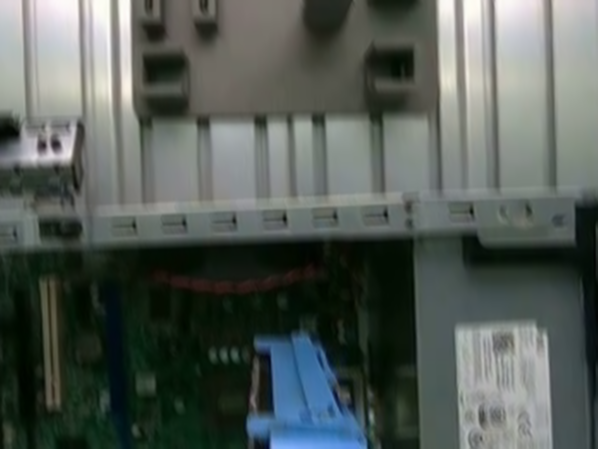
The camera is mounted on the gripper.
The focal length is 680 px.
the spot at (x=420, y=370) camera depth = 12.5 inches
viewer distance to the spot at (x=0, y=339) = 17.5 inches
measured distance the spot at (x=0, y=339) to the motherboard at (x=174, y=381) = 4.7 inches
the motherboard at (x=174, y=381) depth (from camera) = 17.7 inches
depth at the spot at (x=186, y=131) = 18.4 inches
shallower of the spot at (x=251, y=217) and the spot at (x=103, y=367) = The spot at (x=251, y=217)
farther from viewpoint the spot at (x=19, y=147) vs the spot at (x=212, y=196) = The spot at (x=212, y=196)
